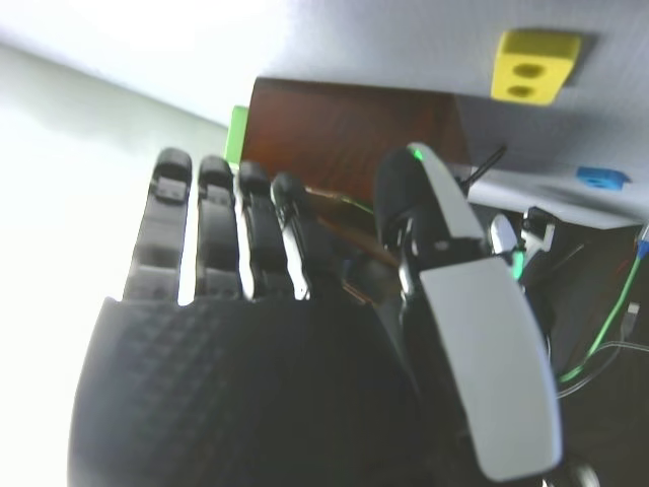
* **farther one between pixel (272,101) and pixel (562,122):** pixel (272,101)
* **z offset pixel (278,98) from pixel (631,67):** 10 cm
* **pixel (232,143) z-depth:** 31 cm
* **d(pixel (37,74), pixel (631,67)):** 42 cm
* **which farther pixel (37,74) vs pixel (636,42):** pixel (37,74)
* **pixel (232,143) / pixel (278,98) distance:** 13 cm
